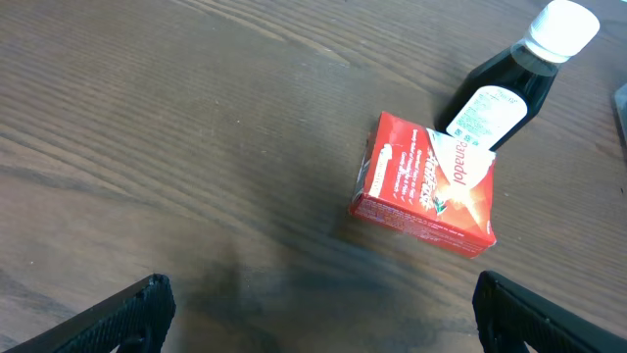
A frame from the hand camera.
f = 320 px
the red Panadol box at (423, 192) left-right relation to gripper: right
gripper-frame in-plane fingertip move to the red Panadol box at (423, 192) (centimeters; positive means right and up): (7, -2)
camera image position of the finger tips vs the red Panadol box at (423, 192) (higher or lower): lower
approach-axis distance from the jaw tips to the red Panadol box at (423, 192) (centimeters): 10
